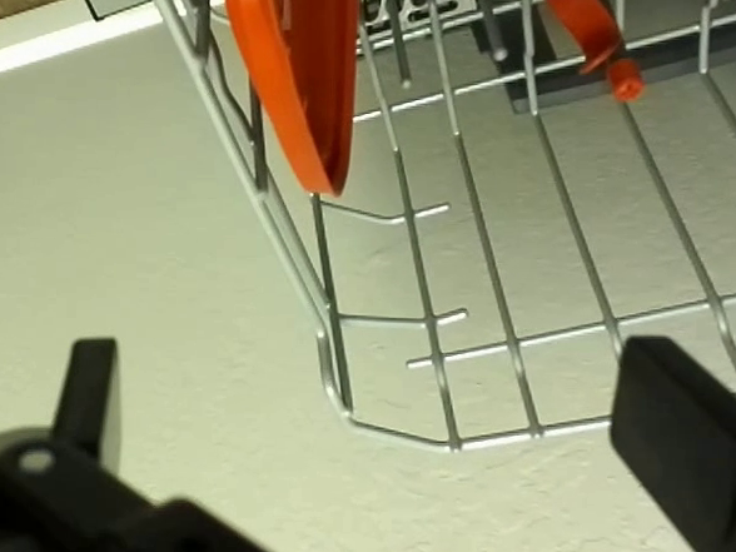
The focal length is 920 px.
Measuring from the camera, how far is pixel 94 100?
2.699 feet

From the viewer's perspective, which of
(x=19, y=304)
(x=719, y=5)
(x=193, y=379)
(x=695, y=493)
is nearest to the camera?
(x=695, y=493)

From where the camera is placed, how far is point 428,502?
504 mm

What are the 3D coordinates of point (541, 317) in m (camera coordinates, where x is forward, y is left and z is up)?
(0.445, -0.078, -0.019)

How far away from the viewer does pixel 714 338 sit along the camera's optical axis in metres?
0.422

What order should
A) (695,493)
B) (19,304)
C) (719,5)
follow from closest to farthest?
(695,493)
(719,5)
(19,304)

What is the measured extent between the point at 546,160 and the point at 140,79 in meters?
0.458

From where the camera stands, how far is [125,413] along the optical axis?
1.956ft

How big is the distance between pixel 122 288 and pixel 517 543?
34.4 centimetres

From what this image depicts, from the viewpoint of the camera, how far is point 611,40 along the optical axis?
35.9 centimetres

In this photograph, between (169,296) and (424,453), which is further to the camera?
(169,296)

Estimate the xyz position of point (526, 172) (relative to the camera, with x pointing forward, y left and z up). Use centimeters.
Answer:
(49.0, -7.8, 5.3)

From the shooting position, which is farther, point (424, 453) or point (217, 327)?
point (217, 327)

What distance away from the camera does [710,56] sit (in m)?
0.494

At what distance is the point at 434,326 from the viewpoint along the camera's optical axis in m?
0.419

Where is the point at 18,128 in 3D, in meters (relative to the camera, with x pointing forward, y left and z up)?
(0.835, 0.332, 0.142)

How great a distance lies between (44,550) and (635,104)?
45.2 centimetres

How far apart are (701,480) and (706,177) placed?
13.66 inches

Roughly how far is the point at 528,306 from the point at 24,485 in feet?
1.191

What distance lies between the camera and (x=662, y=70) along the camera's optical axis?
49.7 centimetres

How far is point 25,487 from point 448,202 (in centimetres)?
40.0

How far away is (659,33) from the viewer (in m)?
0.470
